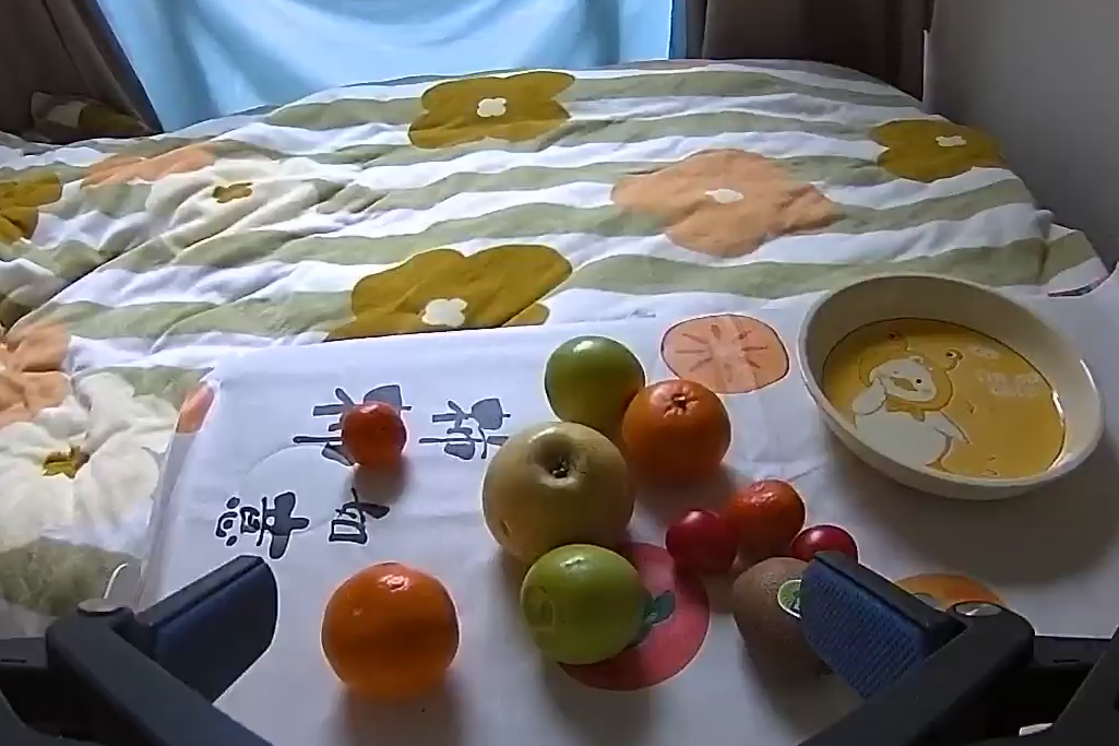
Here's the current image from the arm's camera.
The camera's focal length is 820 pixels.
Q: Which way across the photo must the yellow bowl at (881, 297) be dragged so that it reaches the small orange at (390, 628)? Answer right or left.
A: Left.
Q: Compared with the green apple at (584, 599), which side is the yellow bowl at (881, 297) on in the image, left or right?
A: Right.
Q: Is the green apple narrow enough to fit between gripper fingers opened all the way to 20 millimeters? (yes/no)
A: No.
Q: Measured from the yellow bowl at (881, 297), is the green apple up or down in the camera frame?
A: Down.
Q: Taking the yellow bowl at (881, 297) as the starting point, is the small orange at (390, 628) up or down in the frame?
A: Down.
Q: How does the small orange at (390, 628) compare with the yellow bowl at (881, 297) in distance from the camera? Answer closer or farther.
A: Closer.
Q: Destination is the green apple. Moving the yellow bowl at (881, 297) there: closer to the camera or farther from the camera?
A: Closer.
